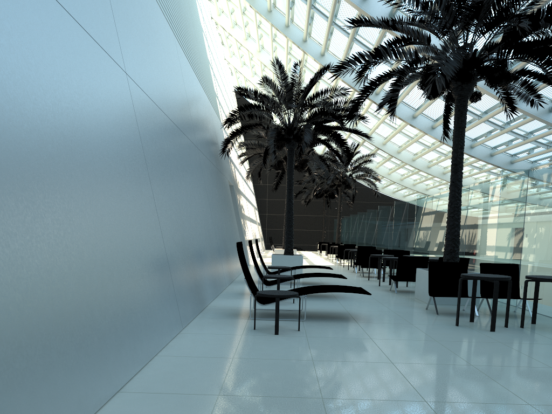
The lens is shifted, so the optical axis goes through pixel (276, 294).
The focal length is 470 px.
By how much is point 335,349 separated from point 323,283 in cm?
747

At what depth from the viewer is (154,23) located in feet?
27.6

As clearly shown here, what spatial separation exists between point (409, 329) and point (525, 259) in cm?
386

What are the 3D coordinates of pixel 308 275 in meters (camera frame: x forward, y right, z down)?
(9.88, 0.67, -0.39)

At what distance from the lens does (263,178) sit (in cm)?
3924

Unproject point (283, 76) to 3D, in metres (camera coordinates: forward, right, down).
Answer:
(13.65, 0.23, -6.34)

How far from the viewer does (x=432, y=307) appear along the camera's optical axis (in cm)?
888

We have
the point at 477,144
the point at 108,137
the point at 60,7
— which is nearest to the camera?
the point at 60,7

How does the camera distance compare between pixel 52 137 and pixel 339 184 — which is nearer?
pixel 52 137

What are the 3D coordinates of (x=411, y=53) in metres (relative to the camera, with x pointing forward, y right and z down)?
(9.19, 2.64, -4.71)

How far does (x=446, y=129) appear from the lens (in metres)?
11.4

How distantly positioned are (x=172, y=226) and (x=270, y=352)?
2.71 m

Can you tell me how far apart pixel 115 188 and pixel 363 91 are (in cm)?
740

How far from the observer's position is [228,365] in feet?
15.1

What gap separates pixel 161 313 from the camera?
212 inches

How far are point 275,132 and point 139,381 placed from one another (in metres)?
11.4

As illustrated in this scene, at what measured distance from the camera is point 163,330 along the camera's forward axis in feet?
17.4

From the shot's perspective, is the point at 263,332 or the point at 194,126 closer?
the point at 263,332

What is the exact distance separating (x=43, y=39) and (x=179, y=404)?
2.97 meters

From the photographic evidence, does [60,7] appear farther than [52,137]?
Yes

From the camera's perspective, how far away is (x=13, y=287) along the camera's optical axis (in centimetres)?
260

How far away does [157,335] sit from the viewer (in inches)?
198

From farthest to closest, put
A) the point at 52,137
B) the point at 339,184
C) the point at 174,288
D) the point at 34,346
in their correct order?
the point at 339,184, the point at 174,288, the point at 52,137, the point at 34,346
